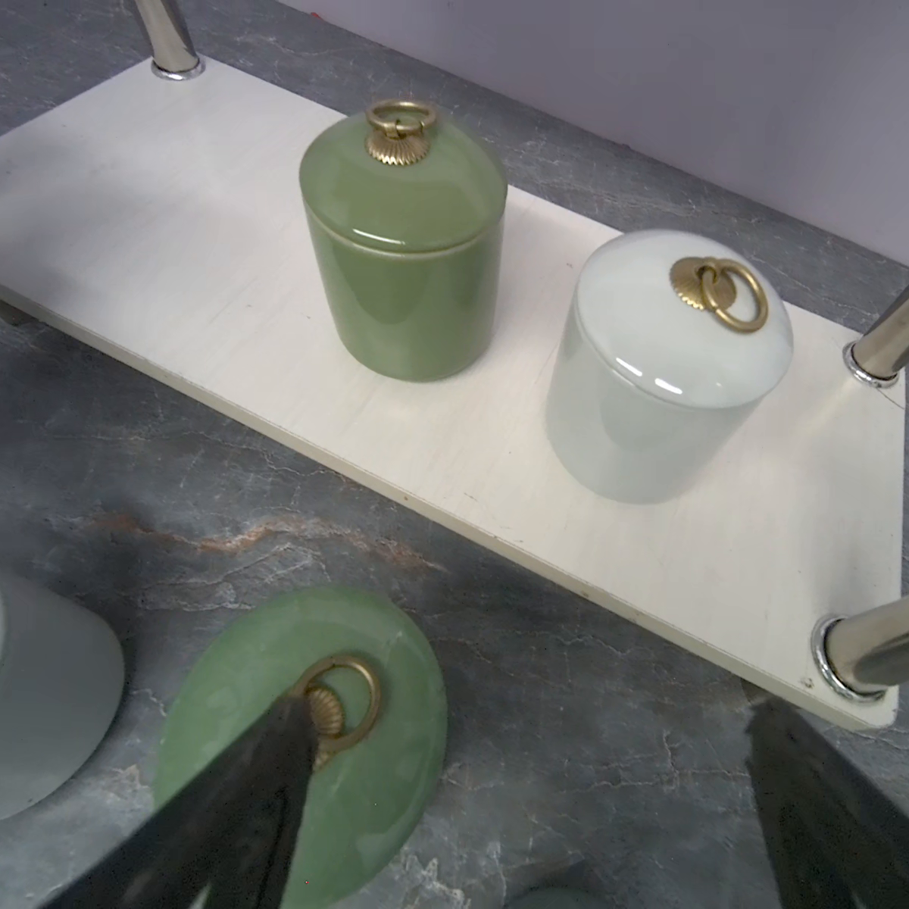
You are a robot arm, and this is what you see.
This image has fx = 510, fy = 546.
- Kindly provide the distance between the green canister at (402, 181) and the glossy white ceramic canister at (670, 357). Tell me briefly.
- approx 106 mm
- Does the green canister at (402, 181) measure less than 100 mm from side to side? Return a boolean.
- True
- Ignore everything else; how wide is the glossy white ceramic canister at (670, 357)? Tell me briefly.
- Close to 67 mm.
- What's the overall length of the glossy white ceramic canister at (670, 357)? Tell me briefly.
- Approximately 98 mm.
- the depth at the glossy white ceramic canister at (670, 357)? Tell me briefly.
- It's roughly 155 mm from the lens.
